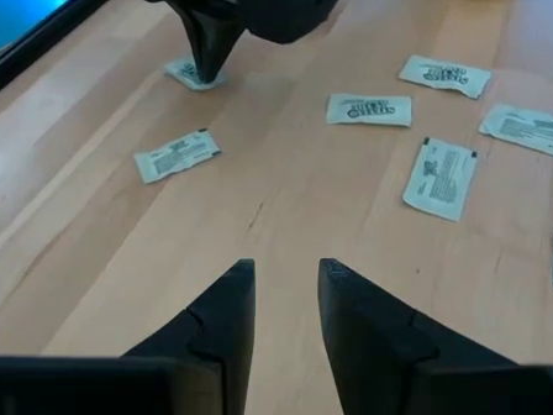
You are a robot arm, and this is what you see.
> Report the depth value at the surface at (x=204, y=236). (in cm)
Estimated at 25.9 cm.
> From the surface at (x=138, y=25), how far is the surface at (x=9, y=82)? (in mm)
Straight line: 152 mm.
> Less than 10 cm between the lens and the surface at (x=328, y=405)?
No
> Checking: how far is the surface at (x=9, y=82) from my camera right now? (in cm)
39.0 cm.
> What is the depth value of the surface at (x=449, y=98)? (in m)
Depth: 0.320 m.
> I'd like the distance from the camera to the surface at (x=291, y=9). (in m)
0.262 m, roughly.
